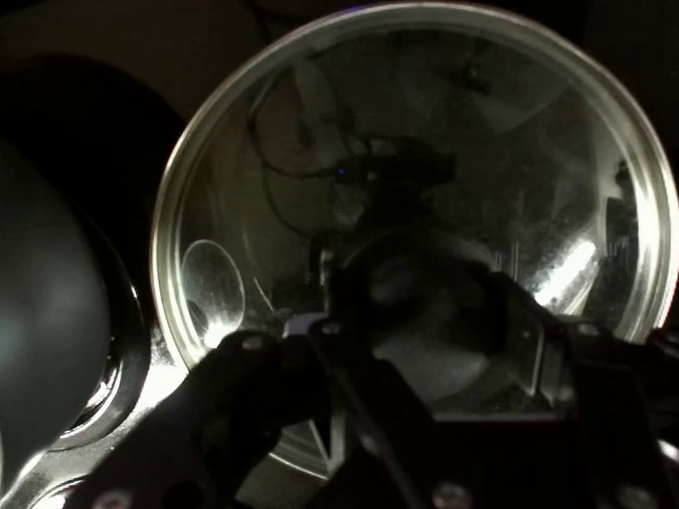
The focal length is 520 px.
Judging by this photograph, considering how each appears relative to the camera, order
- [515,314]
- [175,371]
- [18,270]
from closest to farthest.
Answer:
[515,314]
[18,270]
[175,371]

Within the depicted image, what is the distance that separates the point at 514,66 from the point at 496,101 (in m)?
0.014

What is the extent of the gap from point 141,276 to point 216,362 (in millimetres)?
164

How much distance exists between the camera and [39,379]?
0.582ft

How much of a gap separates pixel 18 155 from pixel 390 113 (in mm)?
147

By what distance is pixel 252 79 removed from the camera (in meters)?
0.188

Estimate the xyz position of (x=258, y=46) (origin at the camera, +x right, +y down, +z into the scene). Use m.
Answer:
(-0.033, -0.084, 0.209)

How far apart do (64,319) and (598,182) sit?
0.203m

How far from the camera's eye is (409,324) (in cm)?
14.5

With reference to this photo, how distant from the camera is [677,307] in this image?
215 millimetres

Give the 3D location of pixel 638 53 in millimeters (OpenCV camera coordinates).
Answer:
(106, -72, 188)

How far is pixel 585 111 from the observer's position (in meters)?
0.185

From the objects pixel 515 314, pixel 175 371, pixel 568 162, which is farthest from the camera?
pixel 175 371

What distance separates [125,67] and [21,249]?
9.3 cm

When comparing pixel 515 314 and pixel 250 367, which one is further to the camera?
pixel 515 314

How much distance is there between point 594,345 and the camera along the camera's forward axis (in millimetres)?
121

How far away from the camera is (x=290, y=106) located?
0.200 m

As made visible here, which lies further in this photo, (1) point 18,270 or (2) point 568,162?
(2) point 568,162

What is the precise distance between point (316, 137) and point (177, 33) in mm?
73

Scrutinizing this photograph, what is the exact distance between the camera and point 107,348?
22.8 cm

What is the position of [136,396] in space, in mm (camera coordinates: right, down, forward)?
(-109, 76, 276)

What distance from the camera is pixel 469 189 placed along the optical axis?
8.28 inches
